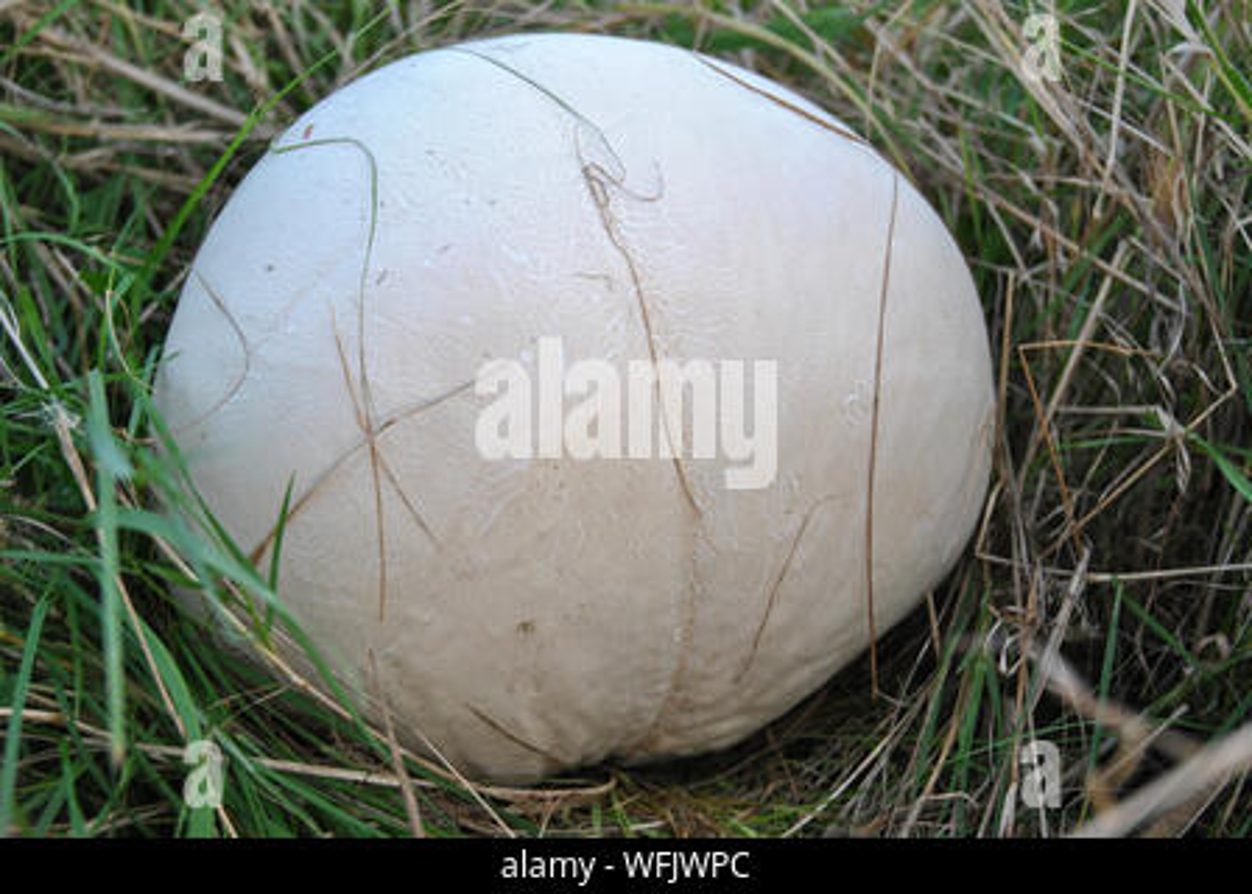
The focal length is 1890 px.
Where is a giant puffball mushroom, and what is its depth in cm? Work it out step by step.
Position in the image: (610, 277)
Opposite edges: (174, 319), (987, 470)
Apparent span = √((987 − 174)² + (470 − 319)²) = 827 px
Real span ≈ 30.0 cm
Depth = focal length × real span ÷ apparent span = 1890 × 30.0 ÷ 827 = 68.6 cm
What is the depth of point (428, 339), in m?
0.663
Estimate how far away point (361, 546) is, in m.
0.671
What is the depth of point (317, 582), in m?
0.678
